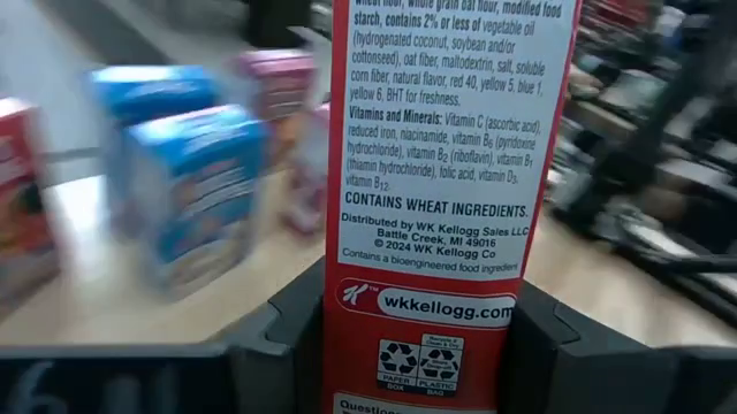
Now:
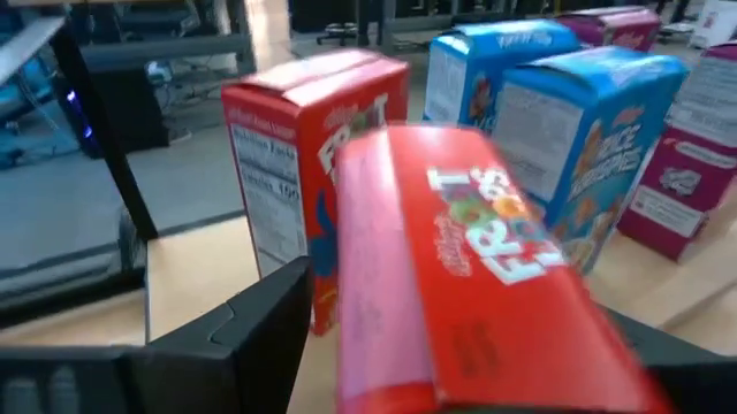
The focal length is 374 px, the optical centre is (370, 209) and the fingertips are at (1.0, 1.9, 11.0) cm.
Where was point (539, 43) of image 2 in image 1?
[173, 92]
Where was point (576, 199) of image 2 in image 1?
[193, 219]
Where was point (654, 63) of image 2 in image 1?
[242, 128]
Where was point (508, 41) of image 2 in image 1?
[140, 91]
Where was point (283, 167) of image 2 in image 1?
out of view
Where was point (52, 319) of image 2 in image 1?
out of view
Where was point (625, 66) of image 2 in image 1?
[215, 132]
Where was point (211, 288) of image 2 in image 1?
out of view
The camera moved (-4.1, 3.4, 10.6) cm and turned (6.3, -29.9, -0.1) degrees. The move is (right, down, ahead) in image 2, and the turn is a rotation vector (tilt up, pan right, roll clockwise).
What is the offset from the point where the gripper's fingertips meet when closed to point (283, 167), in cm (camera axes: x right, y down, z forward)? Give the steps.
In image 1: out of view, so can't triangulate
Depth: about 14.3 cm
Right of the camera = (x - centre x) * depth / focal length = (283 - 370) * 14.3 / 374 = -3.3 cm
Down from the camera = (y - centre y) * depth / focal length = (167 - 209) * 14.3 / 374 = -1.6 cm
From the fingertips = (right, down, depth) - fingertips = (-3.3, -1.6, 14.3) - (1.0, 1.9, 11.0) = (-4.3, -3.5, 3.3) cm
If I closed now, would that point be between the fingertips? no
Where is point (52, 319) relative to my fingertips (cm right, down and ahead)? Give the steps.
In image 1: out of view, so can't triangulate
Depth: about 24.8 cm
Right of the camera: about -21.4 cm
Down from the camera: about 7.4 cm
From the fingertips = (right, down, depth) - fingertips = (-21.4, 7.4, 24.8) - (1.0, 1.9, 11.0) = (-22.4, 5.5, 13.8) cm
If I closed now, would that point be between the fingertips? no
